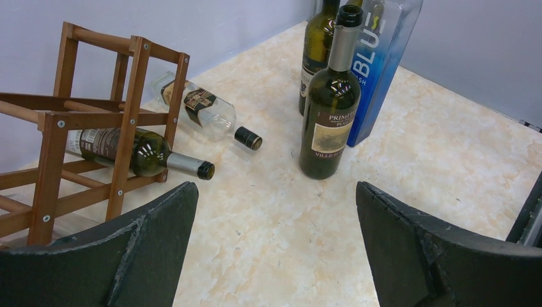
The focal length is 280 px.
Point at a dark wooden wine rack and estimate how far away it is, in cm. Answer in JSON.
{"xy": [53, 123], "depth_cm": 27.6}
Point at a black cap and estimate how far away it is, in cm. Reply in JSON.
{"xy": [247, 137], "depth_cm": 50.9}
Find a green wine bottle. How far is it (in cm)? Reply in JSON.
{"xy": [321, 25], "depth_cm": 44.9}
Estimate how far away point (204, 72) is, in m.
0.707
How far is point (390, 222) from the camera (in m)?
0.104
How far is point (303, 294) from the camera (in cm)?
39.1
